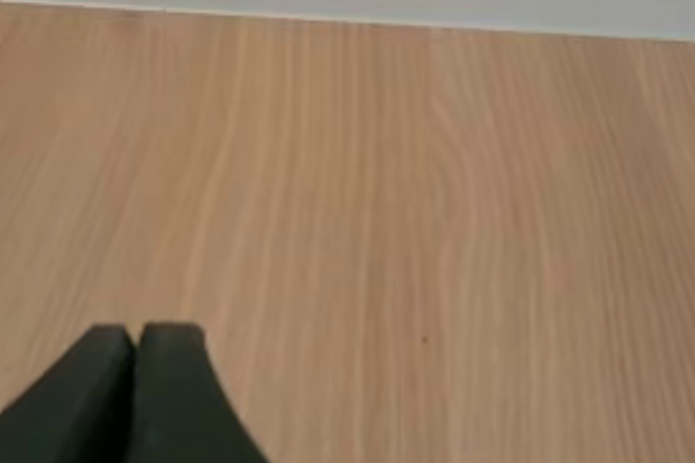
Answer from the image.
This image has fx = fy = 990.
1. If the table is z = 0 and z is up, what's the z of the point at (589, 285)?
0 centimeters.
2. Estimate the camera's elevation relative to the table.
22 centimeters.
